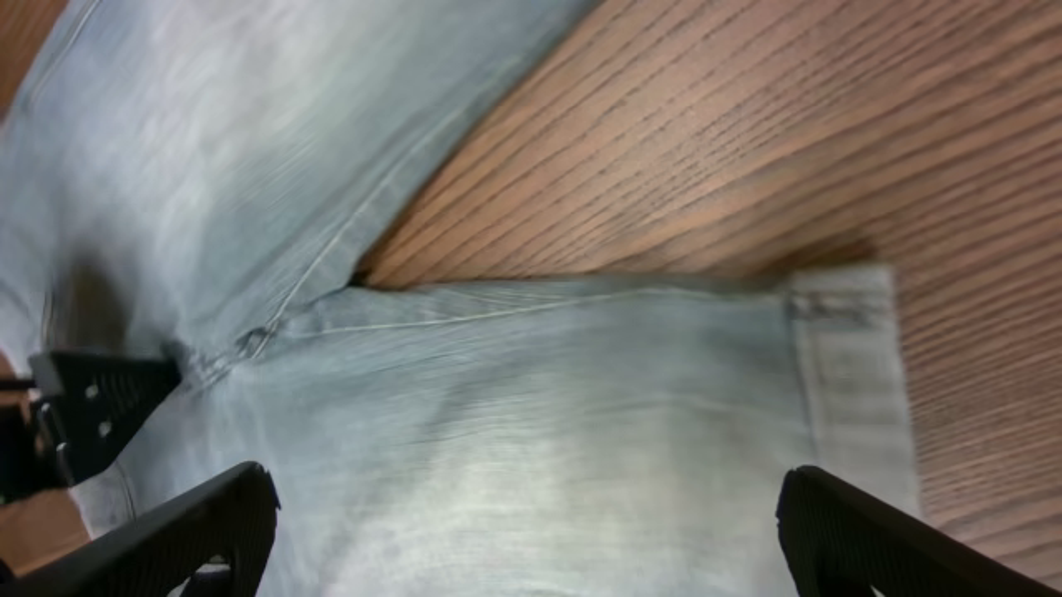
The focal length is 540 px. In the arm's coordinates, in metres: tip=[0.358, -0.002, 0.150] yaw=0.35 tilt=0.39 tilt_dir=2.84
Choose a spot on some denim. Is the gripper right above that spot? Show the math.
Denim: at (525, 438)
Where the gripper would land: (638, 309)
Gap right in the image ≈ -0.054 m
Gap up in the image ≈ -0.071 m
Image right, in the arm's axes = (cos(yaw), sin(yaw)) = (cos(0.35), sin(0.35)) = (0.939, 0.343)
Image up, in the arm's axes = (-sin(yaw), cos(yaw)) = (-0.343, 0.939)
Move = gap right * image right + gap up * image up = -0.054 * (0.939, 0.343) + (-0.071) * (-0.343, 0.939) = (-0.026, -0.085) m
Target = tip + move = (0.358, -0.002) + (-0.026, -0.085) = (0.332, -0.087) m
Distance to move = sqrt((-0.026)^2 + (-0.085)^2) = 0.089 m
Lined up (within 0.02 m)? 0.089 >= 0.02, so no
